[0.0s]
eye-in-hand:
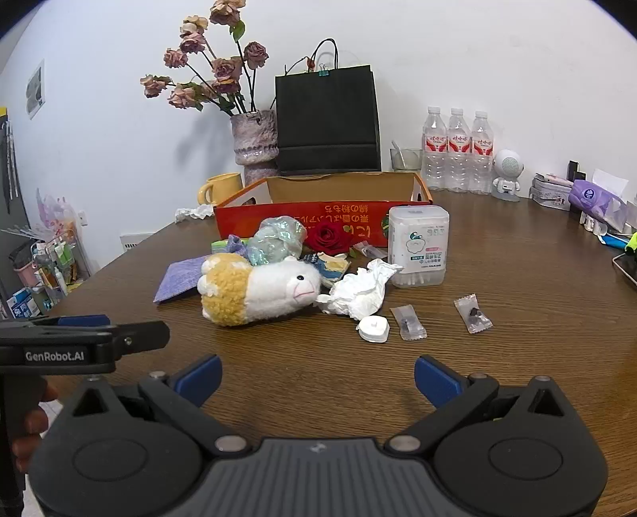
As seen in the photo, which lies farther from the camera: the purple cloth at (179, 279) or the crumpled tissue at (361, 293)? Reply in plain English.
In this photo, of the purple cloth at (179, 279) and the crumpled tissue at (361, 293), the more distant one is the purple cloth.
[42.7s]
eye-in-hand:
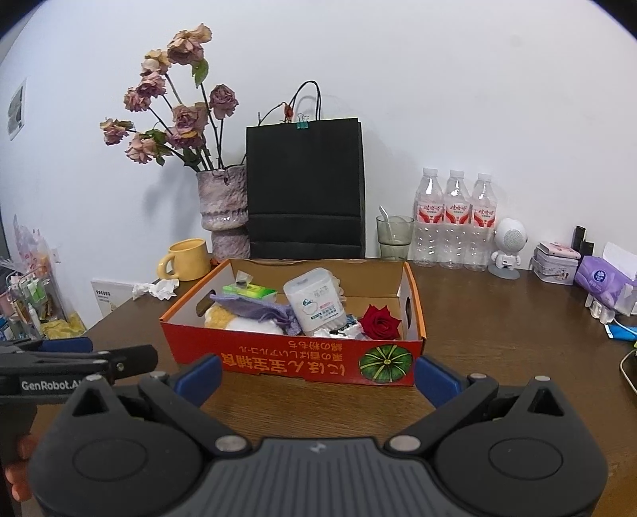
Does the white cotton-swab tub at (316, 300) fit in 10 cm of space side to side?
Yes
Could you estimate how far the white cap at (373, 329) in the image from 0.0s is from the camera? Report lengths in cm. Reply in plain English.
The estimated depth of the white cap at (373, 329) in the image from 0.0s from the camera is 25.6 cm.
